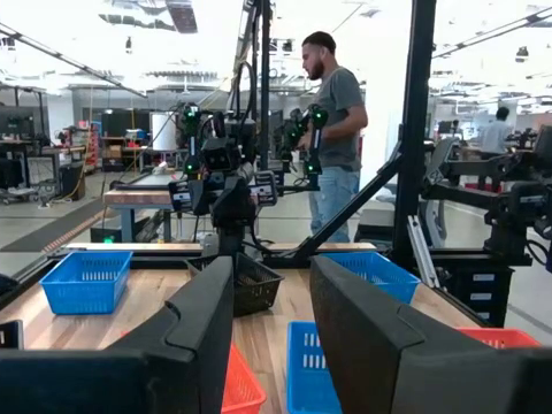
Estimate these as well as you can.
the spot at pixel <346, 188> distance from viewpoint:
1.86 meters
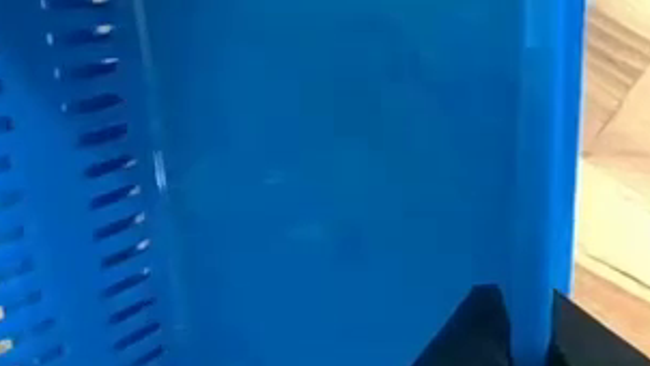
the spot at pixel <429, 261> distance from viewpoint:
0.18 meters
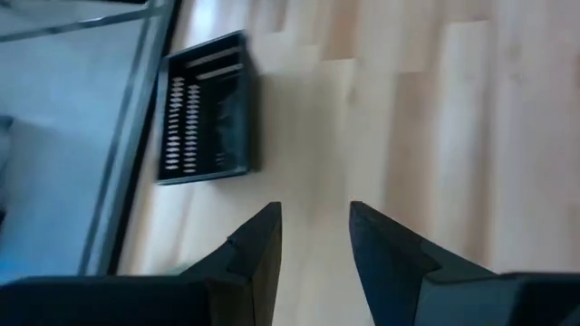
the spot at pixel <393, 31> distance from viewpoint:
0.30 meters
